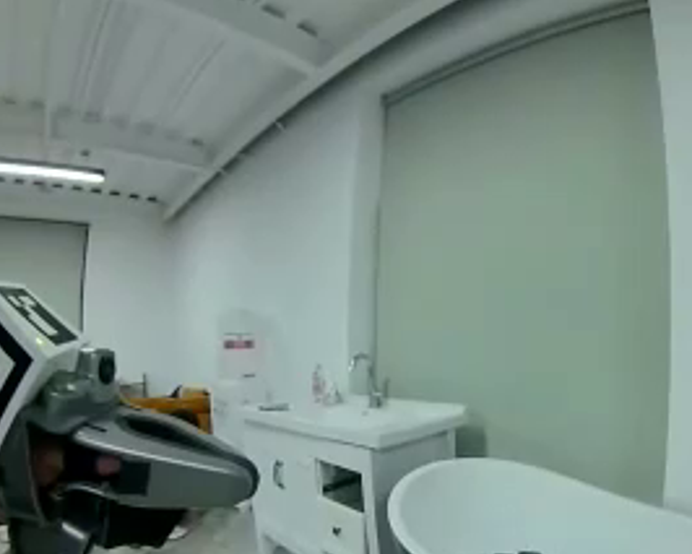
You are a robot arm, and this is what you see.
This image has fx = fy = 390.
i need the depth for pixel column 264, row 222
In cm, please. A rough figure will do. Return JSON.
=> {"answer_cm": 316}
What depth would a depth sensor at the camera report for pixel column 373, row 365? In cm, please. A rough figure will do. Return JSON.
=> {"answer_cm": 215}
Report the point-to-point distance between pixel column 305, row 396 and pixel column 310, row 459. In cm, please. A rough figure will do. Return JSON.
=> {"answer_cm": 96}
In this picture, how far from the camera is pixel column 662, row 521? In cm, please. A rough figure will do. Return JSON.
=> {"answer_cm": 73}
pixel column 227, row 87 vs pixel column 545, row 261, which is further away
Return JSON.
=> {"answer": "pixel column 227, row 87"}
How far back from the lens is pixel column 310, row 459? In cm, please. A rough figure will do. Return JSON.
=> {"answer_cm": 148}
